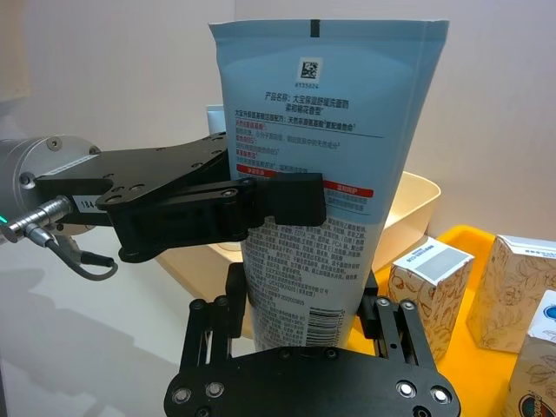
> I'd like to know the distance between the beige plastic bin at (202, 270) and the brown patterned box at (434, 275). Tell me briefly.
~20.3 centimetres
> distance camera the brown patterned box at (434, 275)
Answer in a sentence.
That's 23.3 centimetres.
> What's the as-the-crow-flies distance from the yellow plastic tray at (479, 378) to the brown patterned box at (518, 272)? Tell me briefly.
Somewhere around 9.4 centimetres.
